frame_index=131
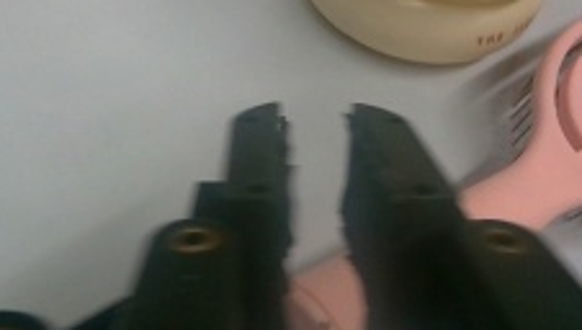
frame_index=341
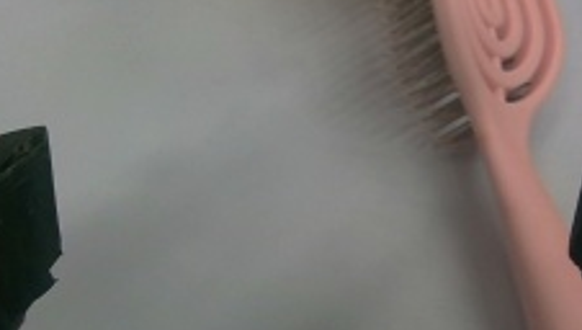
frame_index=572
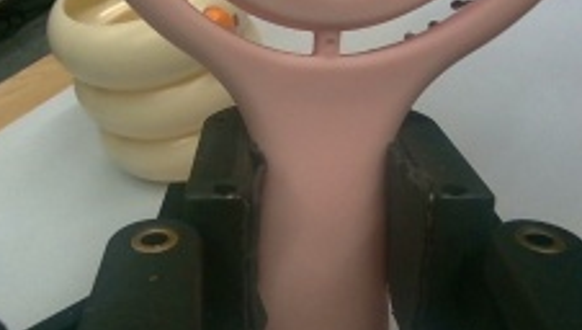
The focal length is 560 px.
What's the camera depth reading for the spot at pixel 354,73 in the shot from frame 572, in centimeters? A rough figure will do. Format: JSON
{"answer_cm": 8}

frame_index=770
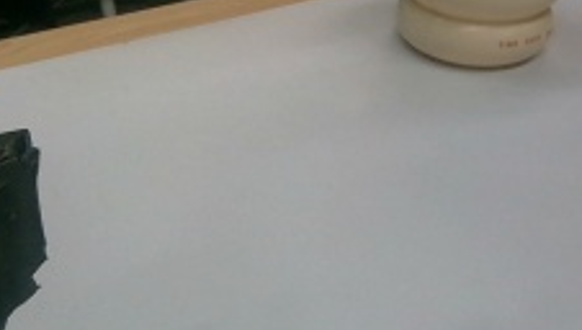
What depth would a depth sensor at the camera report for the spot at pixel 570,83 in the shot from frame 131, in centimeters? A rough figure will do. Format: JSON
{"answer_cm": 18}

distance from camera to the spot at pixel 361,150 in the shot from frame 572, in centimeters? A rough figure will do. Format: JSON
{"answer_cm": 9}

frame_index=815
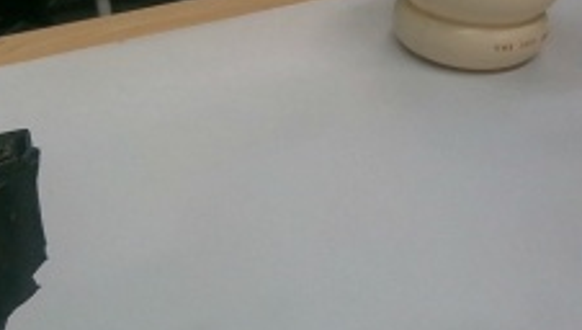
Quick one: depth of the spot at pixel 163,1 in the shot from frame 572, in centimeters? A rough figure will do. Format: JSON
{"answer_cm": 8}

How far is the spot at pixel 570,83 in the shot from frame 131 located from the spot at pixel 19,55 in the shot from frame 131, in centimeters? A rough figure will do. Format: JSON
{"answer_cm": 19}

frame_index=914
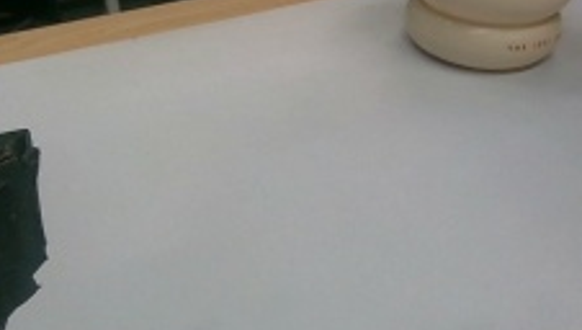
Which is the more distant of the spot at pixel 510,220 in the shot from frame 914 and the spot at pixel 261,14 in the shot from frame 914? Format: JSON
{"answer": "spot at pixel 261,14 in the shot from frame 914"}

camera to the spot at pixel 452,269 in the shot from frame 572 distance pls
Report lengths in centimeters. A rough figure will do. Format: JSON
{"answer_cm": 8}

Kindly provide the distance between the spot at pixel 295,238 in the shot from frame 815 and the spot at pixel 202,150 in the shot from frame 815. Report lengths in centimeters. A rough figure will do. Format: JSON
{"answer_cm": 8}

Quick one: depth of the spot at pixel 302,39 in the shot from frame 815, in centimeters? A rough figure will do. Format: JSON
{"answer_cm": 40}

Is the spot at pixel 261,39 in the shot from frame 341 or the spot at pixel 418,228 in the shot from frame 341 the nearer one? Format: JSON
{"answer": "spot at pixel 418,228 in the shot from frame 341"}

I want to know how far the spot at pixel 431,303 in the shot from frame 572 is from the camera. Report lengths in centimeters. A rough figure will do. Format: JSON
{"answer_cm": 8}

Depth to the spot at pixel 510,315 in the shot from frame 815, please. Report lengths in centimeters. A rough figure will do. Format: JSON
{"answer_cm": 22}

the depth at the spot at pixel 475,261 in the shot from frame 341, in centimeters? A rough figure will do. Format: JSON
{"answer_cm": 18}

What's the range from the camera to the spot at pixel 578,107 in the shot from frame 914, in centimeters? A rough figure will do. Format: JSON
{"answer_cm": 34}

